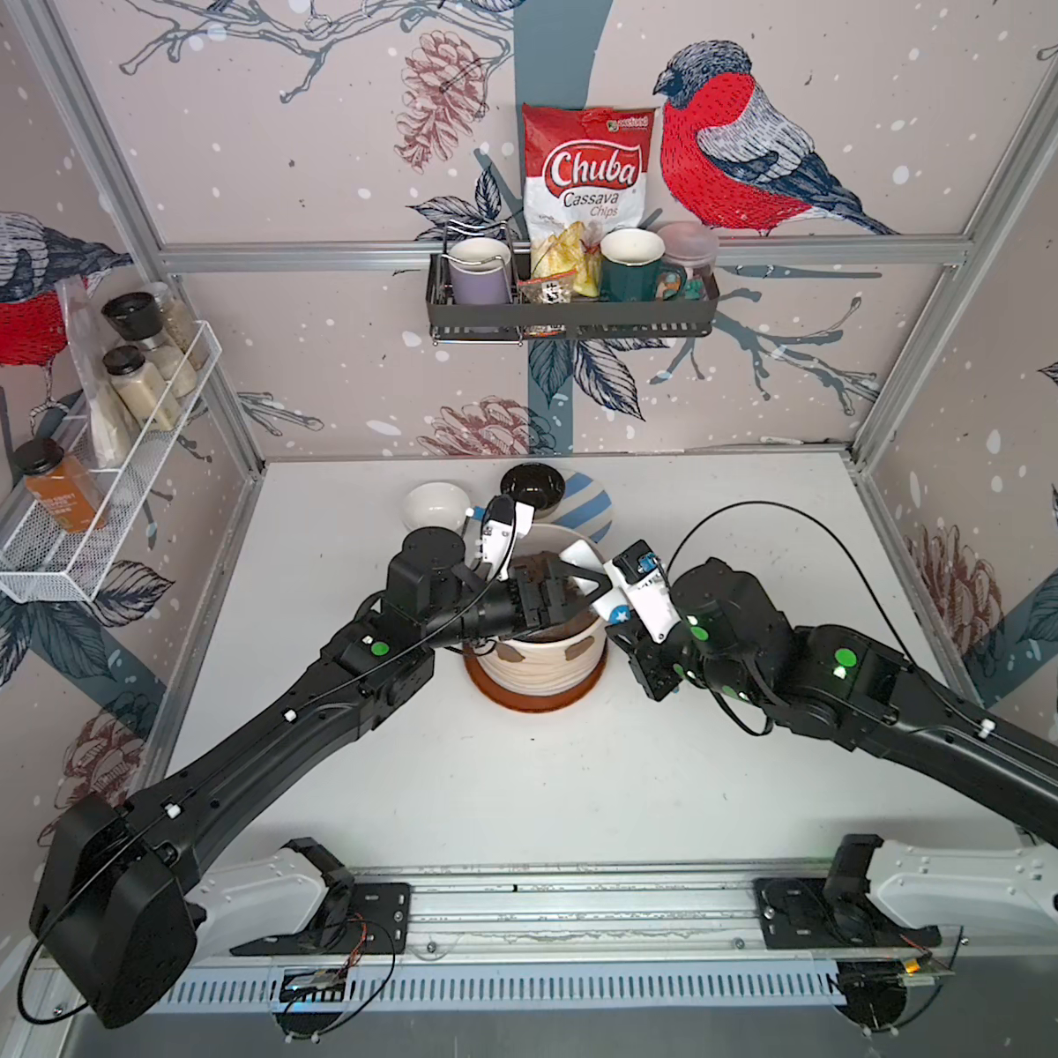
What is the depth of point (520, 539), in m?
0.69
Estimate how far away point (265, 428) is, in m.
1.22
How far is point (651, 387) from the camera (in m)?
1.20
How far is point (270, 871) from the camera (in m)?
0.59
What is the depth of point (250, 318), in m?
1.07
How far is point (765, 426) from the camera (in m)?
1.26
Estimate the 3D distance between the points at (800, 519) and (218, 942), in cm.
61.3
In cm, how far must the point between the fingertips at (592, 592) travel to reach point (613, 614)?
3.1
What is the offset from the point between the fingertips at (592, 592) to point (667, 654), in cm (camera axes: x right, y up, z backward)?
6.1, -4.6, 9.1
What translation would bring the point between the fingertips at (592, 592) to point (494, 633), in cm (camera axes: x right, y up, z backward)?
-10.4, -3.2, 6.1
